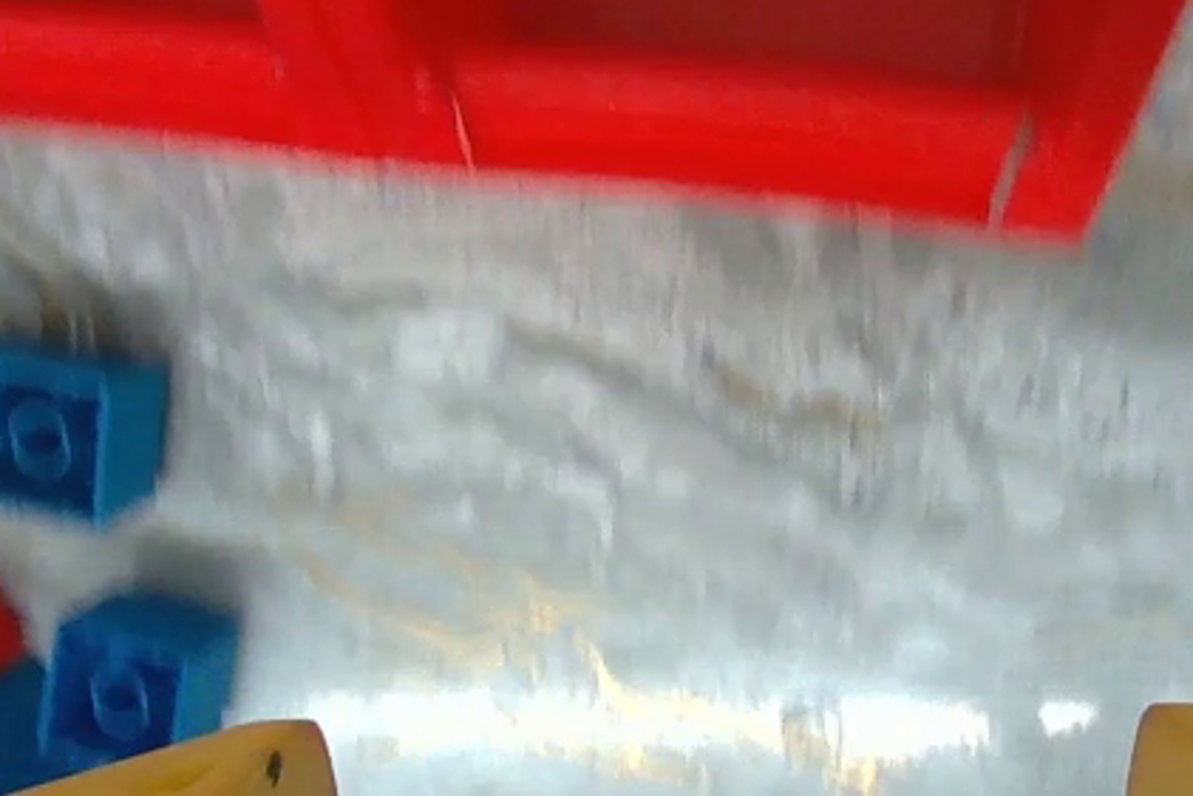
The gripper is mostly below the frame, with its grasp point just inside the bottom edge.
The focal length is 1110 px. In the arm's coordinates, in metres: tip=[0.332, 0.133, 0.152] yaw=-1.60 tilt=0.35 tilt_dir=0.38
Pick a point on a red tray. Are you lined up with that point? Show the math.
Red tray: at (746, 123)
Where the gripper would land: (824, 444)
Error right in the picture: about -0.010 m
Error up in the picture: about 0.061 m
Picture right, in the arm's axes = (cos(yaw), sin(yaw)) = (cos(-1.60), sin(-1.60)) = (-0.029, -1.000)
Picture up, in the arm's axes = (-sin(yaw), cos(yaw)) = (1.000, -0.029)
Move = error right * picture right + error up * picture up = -0.010 * (-0.029, -1.000) + 0.061 * (1.000, -0.029) = (0.061, 0.008) m
Target = tip + move = (0.332, 0.133) + (0.061, 0.008) = (0.393, 0.141) m
Length of the move = sqrt(0.061^2 + 0.008^2) = 0.062 m
Lined up (within 0.02 m)? 0.062 >= 0.02, so no
